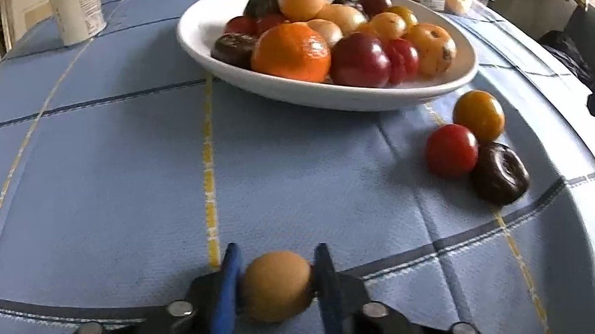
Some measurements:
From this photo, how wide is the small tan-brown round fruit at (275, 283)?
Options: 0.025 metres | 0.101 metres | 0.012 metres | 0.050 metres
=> 0.025 metres
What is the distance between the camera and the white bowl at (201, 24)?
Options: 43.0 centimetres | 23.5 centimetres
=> 23.5 centimetres
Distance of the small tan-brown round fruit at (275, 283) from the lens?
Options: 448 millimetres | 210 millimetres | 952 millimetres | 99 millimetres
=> 99 millimetres
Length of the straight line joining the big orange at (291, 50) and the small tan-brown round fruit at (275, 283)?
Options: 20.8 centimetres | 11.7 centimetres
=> 11.7 centimetres
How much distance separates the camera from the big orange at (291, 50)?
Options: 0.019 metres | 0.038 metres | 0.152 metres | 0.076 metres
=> 0.152 metres
